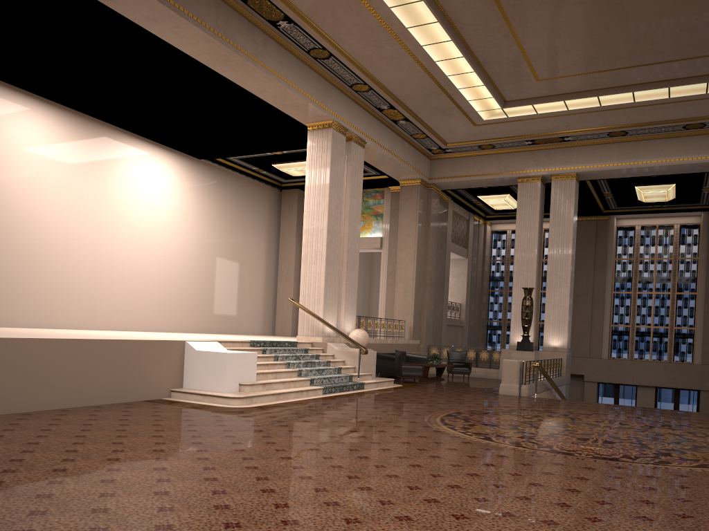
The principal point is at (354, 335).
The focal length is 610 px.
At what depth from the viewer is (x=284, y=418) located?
27.9 feet

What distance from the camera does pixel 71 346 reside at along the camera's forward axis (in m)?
8.49

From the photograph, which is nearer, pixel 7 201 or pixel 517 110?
pixel 7 201

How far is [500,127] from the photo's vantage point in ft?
57.2

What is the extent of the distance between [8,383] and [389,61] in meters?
10.3

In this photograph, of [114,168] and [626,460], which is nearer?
[626,460]

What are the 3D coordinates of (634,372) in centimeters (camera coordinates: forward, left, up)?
(2325, -1068, -141)

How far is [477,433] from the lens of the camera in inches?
320

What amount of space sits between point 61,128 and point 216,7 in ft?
19.7

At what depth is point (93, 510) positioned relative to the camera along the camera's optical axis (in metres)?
4.00

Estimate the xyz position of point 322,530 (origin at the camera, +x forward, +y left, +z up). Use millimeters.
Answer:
(3830, 198, -1228)

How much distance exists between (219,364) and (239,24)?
6472 millimetres

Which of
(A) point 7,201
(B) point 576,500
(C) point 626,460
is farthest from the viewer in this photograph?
(A) point 7,201

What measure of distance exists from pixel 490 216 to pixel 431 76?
12509 mm

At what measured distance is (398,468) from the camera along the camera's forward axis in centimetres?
571

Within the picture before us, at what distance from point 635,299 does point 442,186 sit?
31.4 feet

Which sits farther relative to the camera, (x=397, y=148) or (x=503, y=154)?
(x=503, y=154)

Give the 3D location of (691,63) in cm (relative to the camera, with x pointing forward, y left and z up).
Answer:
(1320, -729, 590)

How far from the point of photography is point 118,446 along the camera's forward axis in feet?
20.0

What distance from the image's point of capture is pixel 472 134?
18140 millimetres

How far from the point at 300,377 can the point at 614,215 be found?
56.8 feet

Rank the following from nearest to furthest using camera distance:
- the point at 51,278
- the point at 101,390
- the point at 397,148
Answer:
the point at 101,390
the point at 51,278
the point at 397,148

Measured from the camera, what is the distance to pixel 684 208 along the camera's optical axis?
2267 cm
